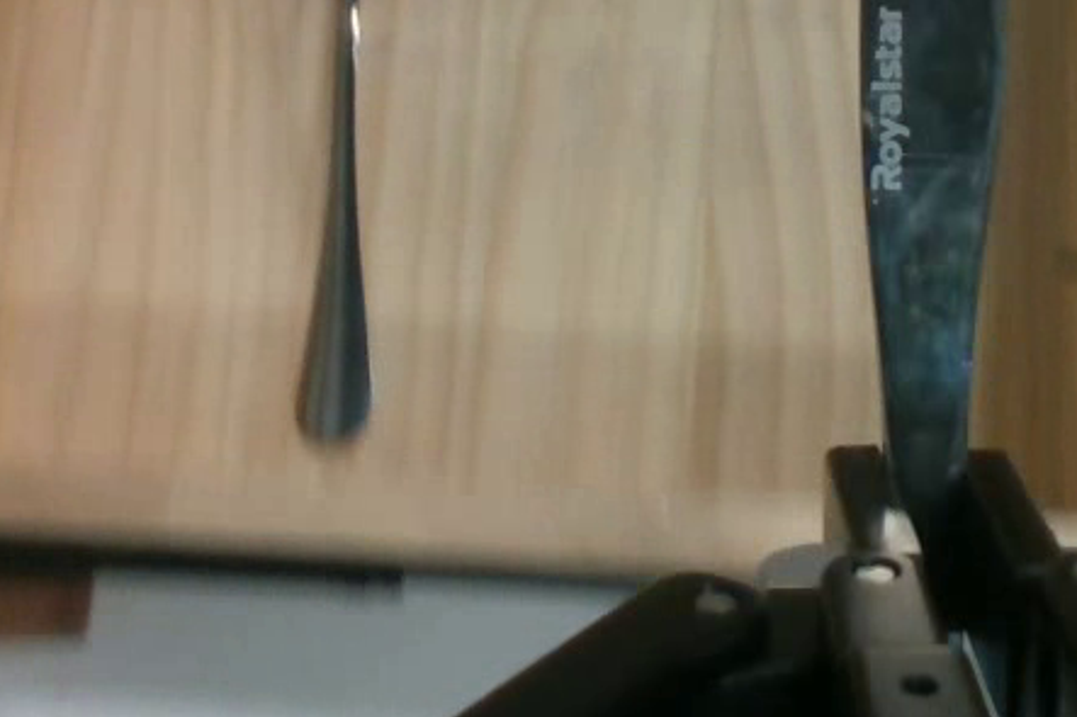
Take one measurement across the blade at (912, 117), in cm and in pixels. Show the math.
Actual size ≈ 1.5 cm
Opposite edges: (864, 117), (997, 117)
Apparent size = 997 - 864 = 133 px
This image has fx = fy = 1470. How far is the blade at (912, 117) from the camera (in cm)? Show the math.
Depth = focal length * actual size / apparent size = 1470 * 1.5 / 133 = 16.6 cm
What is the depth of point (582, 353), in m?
0.410
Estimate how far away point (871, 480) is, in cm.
17.1
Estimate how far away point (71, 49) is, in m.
0.435
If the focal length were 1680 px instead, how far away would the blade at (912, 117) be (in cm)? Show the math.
Depth = focal length * actual size / apparent size = 1680 * 1.5 / 133 = 18.9 cm
